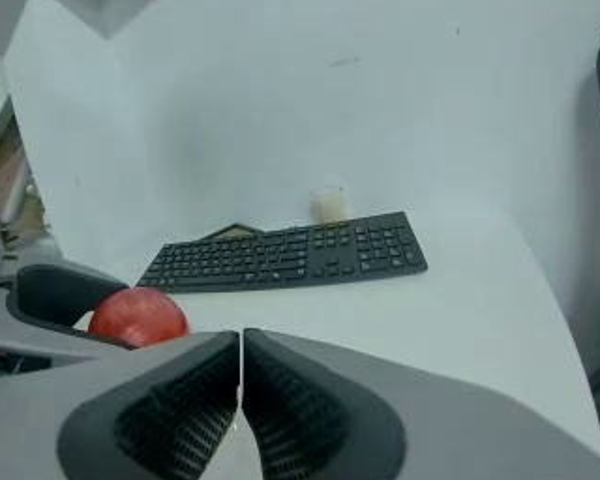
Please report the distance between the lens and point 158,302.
7.5 in
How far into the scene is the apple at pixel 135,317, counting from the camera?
6.8 in
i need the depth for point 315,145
19.5 in
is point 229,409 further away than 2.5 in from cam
yep
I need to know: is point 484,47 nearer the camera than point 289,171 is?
yep
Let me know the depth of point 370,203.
20.0 in
